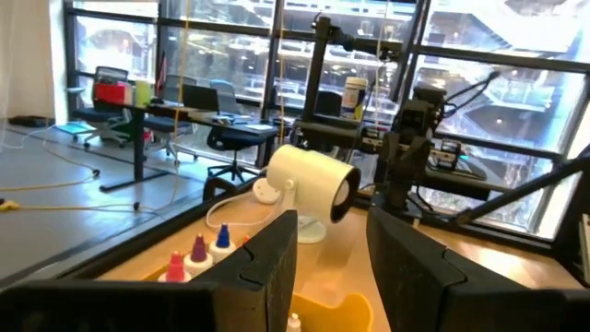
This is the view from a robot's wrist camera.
what depth is the point at (x=541, y=276) at
(Unit: m)
=> It's roughly 0.58 metres from the lens.
Distance of the point at (x=77, y=44) from the lens? (Unit: m)
=> It's 3.91 metres away.
For this image, determine the depth of the point at (x=396, y=26). (Unit: m)
=> It's about 3.20 metres away.
